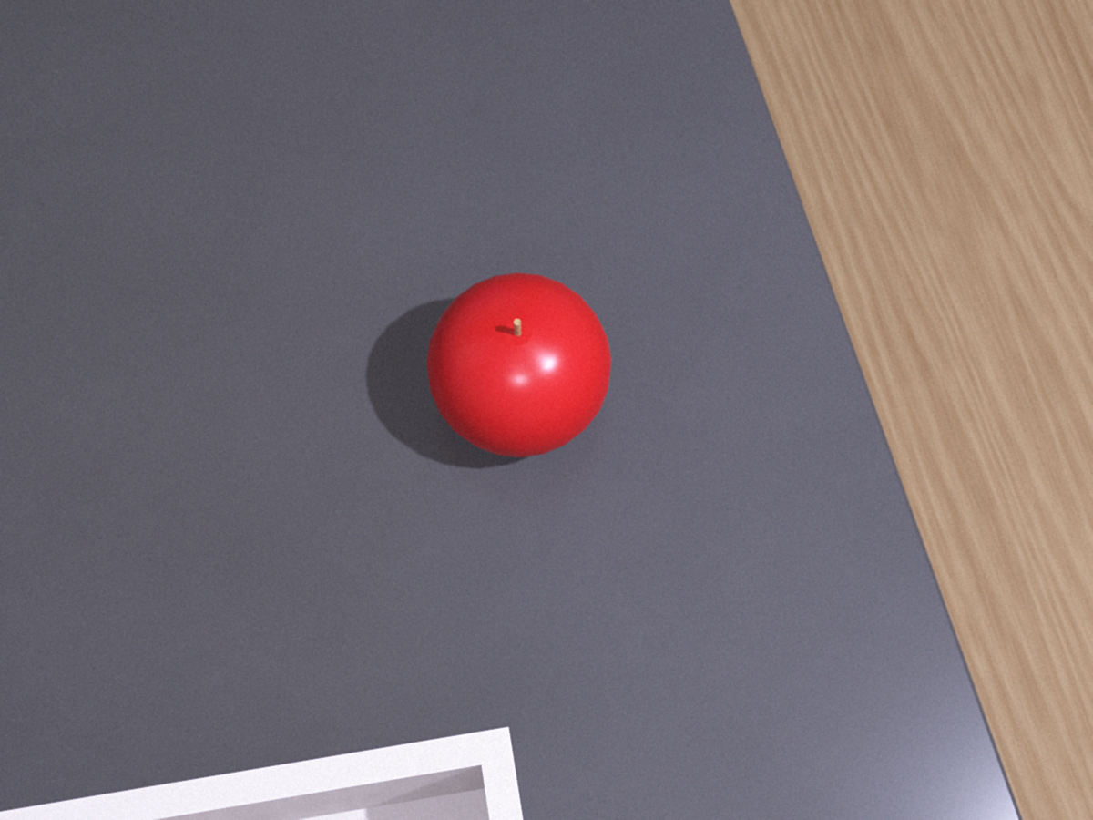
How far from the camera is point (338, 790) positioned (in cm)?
49.0

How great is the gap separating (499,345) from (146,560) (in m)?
0.16

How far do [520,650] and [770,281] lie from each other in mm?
181

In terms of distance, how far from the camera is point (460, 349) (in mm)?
554

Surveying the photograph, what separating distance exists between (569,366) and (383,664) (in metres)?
0.13

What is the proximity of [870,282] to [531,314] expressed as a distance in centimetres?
89.5

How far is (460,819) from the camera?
21.75 inches

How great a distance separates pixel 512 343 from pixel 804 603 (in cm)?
15.0

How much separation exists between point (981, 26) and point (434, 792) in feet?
3.81

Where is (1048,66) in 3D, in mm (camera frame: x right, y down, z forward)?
(479, -328, 1469)

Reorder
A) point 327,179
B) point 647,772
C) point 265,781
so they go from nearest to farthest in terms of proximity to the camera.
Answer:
1. point 265,781
2. point 647,772
3. point 327,179

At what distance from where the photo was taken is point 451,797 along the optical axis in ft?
1.82

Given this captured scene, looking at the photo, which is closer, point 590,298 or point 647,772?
point 647,772

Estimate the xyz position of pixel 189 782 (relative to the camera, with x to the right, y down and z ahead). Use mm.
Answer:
(-113, 118, 486)

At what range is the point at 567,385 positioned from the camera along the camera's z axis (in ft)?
1.81

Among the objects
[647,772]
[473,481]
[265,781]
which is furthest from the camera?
[473,481]

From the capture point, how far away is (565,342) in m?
0.55

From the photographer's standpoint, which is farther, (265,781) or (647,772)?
(647,772)

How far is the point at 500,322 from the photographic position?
0.55m

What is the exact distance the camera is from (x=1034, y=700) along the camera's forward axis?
4.161 ft

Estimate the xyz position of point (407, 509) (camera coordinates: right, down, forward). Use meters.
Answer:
(-0.054, 0.038, 0.594)

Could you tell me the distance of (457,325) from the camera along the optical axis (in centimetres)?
55.7
